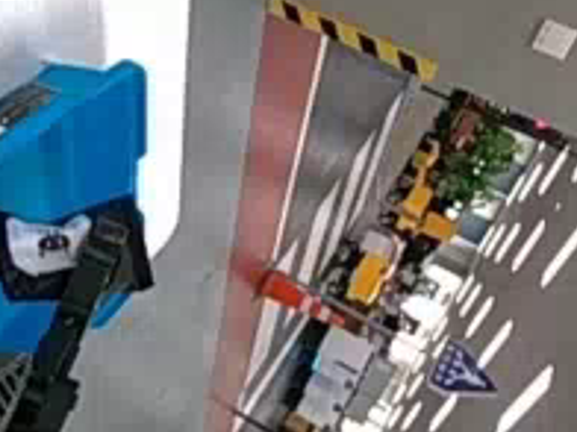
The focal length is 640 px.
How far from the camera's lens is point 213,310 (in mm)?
4349

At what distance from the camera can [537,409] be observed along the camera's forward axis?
5.740 metres

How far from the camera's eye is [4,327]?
24.41 inches

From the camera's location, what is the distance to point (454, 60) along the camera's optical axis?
2525 millimetres

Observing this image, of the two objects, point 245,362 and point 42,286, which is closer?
point 42,286

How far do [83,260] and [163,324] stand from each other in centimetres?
312.4

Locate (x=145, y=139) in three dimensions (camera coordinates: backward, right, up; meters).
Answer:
(-0.581, -0.132, 0.071)

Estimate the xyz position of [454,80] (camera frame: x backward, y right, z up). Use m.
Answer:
(-2.577, 0.670, 0.551)

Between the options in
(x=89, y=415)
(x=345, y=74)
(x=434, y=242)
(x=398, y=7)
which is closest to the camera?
(x=398, y=7)

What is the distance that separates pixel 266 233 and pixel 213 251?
0.919 metres

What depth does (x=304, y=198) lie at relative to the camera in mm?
5176

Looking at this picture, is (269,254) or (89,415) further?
(269,254)

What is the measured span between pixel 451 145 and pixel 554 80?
28.470 ft

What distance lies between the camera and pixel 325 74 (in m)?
4.082

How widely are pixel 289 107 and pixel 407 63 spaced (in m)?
1.261

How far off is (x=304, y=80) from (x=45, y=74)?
3.350 metres

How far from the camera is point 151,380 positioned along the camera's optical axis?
3.830 metres

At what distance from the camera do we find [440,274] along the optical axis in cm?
972.0

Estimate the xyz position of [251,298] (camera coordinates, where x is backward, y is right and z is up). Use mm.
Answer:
(-5189, -304, -660)

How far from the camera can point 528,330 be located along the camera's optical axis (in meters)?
7.009

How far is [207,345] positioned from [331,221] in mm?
2547

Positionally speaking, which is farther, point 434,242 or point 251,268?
point 434,242

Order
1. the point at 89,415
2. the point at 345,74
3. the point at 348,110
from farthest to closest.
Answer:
the point at 348,110 → the point at 345,74 → the point at 89,415
